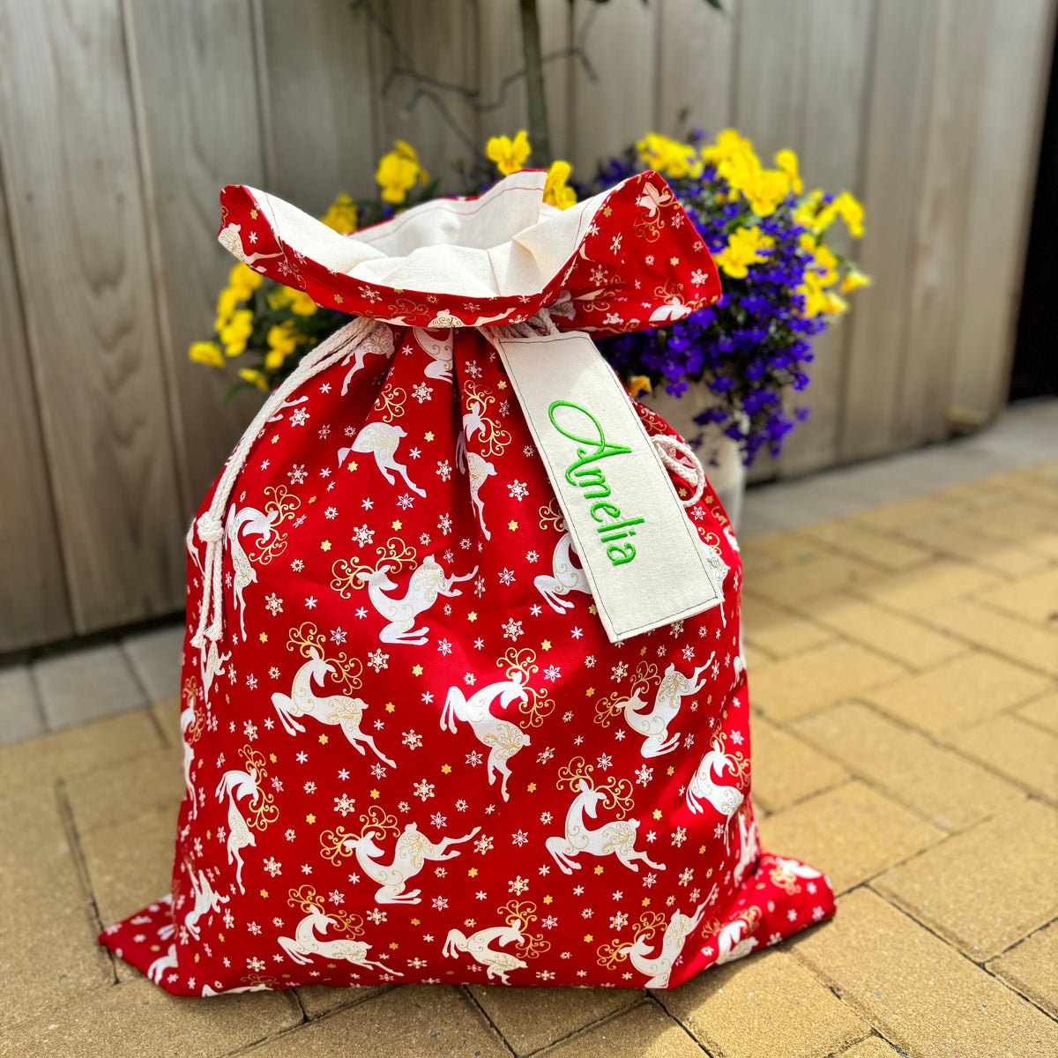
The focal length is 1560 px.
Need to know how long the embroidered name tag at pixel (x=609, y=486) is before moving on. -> 20.9 centimetres
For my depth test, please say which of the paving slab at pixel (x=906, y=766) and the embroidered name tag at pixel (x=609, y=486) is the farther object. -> the paving slab
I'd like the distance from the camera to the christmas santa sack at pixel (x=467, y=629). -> 102.6 centimetres
